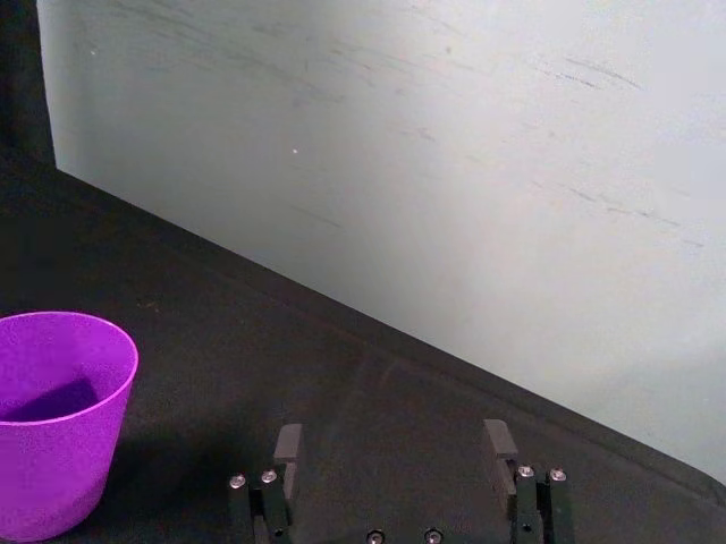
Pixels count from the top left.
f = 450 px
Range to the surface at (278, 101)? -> approx. 0.686 meters
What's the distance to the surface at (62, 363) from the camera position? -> approx. 0.207 meters
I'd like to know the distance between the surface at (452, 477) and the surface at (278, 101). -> approx. 0.590 meters
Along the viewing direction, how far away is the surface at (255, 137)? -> approx. 0.720 meters
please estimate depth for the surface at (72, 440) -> approx. 0.164 meters
